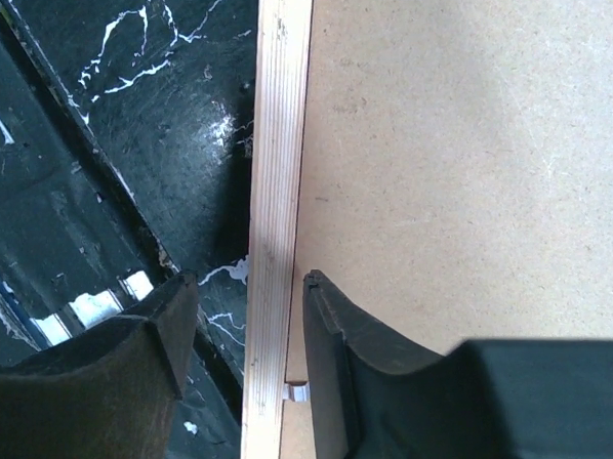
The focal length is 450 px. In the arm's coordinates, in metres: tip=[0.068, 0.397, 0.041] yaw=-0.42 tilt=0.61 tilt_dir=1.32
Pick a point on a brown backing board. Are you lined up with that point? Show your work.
Brown backing board: at (500, 221)
Spot straight below the gripper: (252, 266)
Gap right in the image ≈ 0.088 m
Gap up in the image ≈ 0.017 m
Image right, in the arm's axes = (cos(yaw), sin(yaw)) = (cos(-0.42), sin(-0.42)) = (0.913, -0.408)
Image up, in the arm's axes = (-sin(yaw), cos(yaw)) = (0.408, 0.913)
Move = gap right · image right + gap up · image up = 0.088 · (0.913, -0.408) + 0.017 · (0.408, 0.913) = (0.087, -0.020) m
Target = tip + move = (0.068, 0.397) + (0.087, -0.020) = (0.155, 0.377) m
Distance to move = √(0.087² + (-0.020)²) = 0.089 m
Lined up (within 0.02 m)? 0.089 ≥ 0.02, so no
